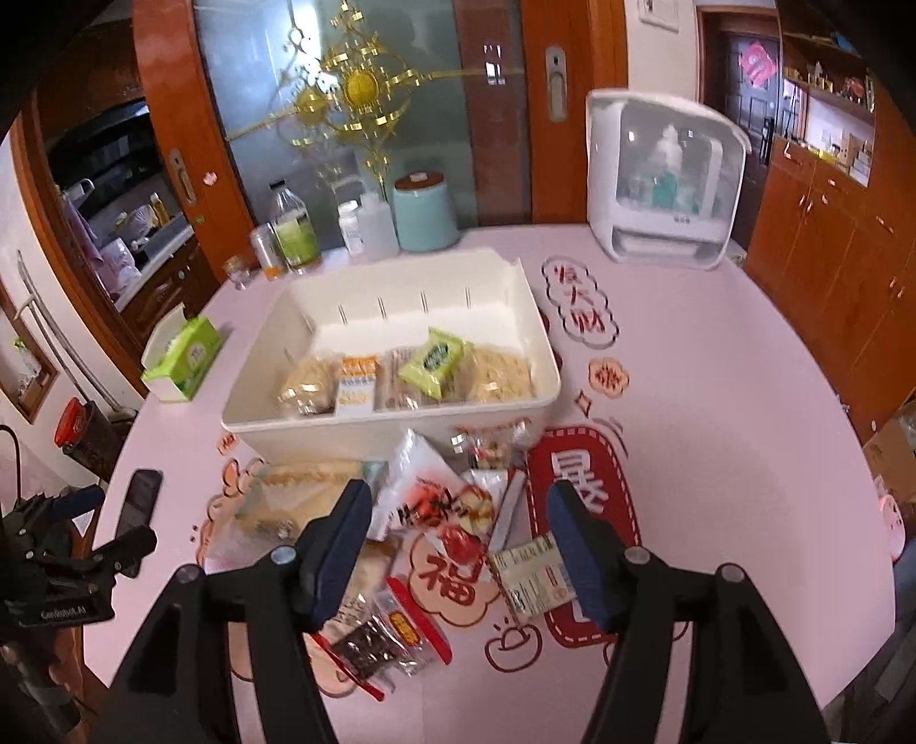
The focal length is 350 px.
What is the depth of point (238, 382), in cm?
30.9
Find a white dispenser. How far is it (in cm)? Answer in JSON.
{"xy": [666, 158], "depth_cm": 38.2}
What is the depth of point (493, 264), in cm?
41.8
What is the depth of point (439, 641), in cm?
21.7
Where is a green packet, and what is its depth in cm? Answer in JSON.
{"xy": [430, 368], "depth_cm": 32.4}
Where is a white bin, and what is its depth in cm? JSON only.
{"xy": [354, 311], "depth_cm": 46.2}
